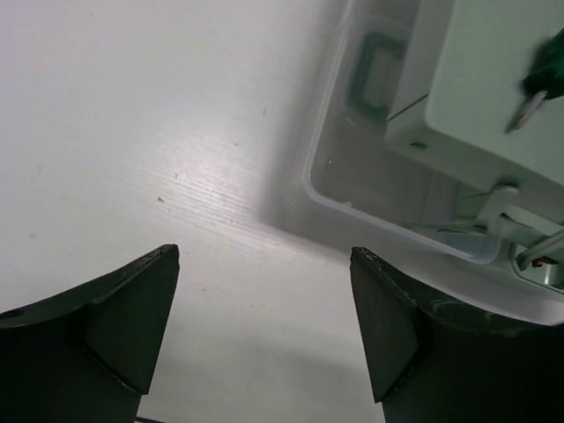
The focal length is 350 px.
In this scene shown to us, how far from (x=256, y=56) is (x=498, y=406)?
0.422 meters

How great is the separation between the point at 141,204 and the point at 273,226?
142 millimetres

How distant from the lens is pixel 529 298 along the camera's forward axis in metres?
0.485

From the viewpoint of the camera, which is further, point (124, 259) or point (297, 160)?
point (297, 160)

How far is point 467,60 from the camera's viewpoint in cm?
22.7

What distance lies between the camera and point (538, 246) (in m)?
0.311

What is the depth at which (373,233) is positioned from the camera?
1.404 feet

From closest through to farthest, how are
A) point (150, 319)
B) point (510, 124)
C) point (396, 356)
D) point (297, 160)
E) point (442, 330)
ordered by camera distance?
1. point (442, 330)
2. point (396, 356)
3. point (150, 319)
4. point (510, 124)
5. point (297, 160)

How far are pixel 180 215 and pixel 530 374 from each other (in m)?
0.348

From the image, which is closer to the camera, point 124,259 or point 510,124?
point 510,124

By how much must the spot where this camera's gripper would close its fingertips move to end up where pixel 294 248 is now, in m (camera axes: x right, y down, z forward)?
(0.019, 0.025, 0.248)

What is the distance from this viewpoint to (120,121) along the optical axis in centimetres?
36.3

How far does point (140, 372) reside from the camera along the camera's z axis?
4.36 inches

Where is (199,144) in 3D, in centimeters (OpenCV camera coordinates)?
(-9.1, -7.4, 38.2)

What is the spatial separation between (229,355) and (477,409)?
33.4cm

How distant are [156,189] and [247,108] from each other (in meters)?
0.137

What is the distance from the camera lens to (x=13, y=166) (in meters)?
0.331

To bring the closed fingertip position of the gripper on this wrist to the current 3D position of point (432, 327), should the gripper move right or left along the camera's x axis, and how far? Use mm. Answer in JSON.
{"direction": "right", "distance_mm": 36}

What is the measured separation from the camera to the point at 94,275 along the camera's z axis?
33.7cm

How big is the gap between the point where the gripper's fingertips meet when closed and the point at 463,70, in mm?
176

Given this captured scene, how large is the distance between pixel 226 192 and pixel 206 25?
0.640 ft

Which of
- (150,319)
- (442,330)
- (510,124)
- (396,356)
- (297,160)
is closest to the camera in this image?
(442,330)

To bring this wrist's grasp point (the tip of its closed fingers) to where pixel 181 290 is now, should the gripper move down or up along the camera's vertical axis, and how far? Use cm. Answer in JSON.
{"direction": "down", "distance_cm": 6.4}

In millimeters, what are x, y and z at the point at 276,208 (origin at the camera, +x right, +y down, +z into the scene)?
(-7, -4, 397)

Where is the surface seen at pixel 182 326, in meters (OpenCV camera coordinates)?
(-0.102, 0.117, 0.353)

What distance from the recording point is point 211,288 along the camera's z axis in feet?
1.200

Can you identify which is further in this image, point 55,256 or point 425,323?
point 55,256
